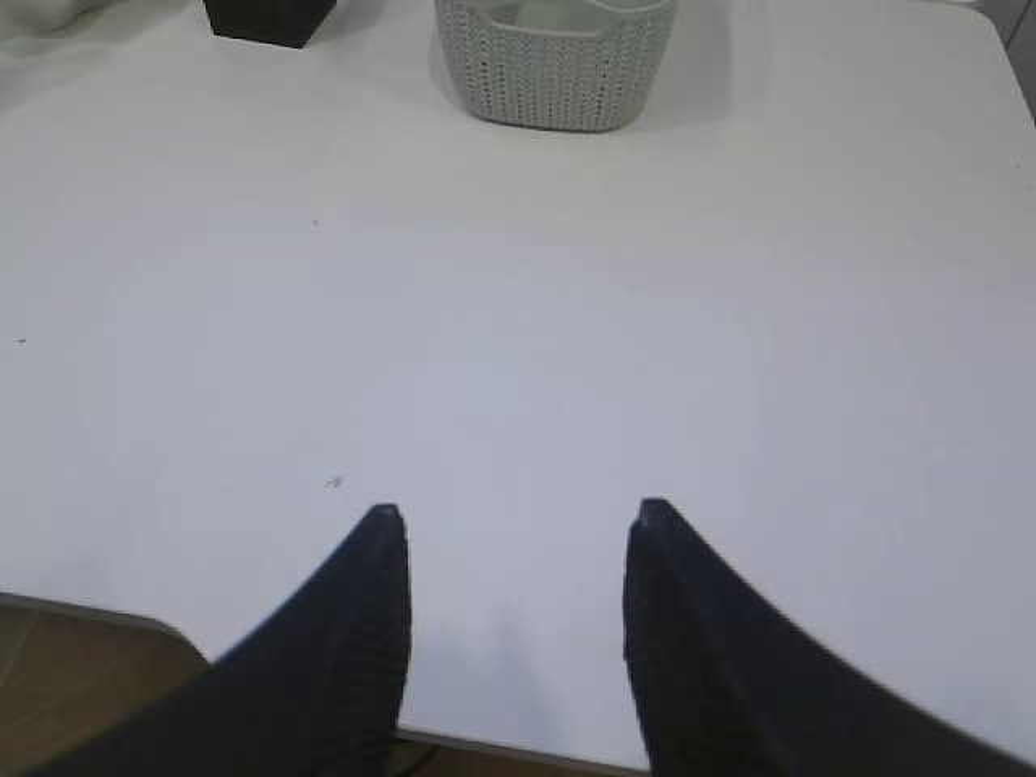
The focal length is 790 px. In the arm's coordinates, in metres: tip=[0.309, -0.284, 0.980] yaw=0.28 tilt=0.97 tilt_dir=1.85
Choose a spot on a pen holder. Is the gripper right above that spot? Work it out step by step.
Pen holder: pixel (534, 63)
Spot straight below the gripper: (499, 718)
Gap right in the image ~ 0.021 m
Gap up in the image ~ 0.360 m
Image right, in the arm's axes = (cos(yaw), sin(yaw)) = (cos(0.28), sin(0.28)) = (0.961, 0.276)
Image up, in the arm's axes = (-sin(yaw), cos(yaw)) = (-0.276, 0.961)
Move = gap right * image right + gap up * image up = 0.021 * (0.961, 0.276) + 0.360 * (-0.276, 0.961) = (-0.079, 0.352) m
Target = tip + move = (0.309, -0.284) + (-0.079, 0.352) = (0.230, 0.068) m
Distance to move = sqrt((-0.079)**2 + 0.352**2) = 0.361 m
Lined up (within 0.02 m)? 0.361 >= 0.02, so no
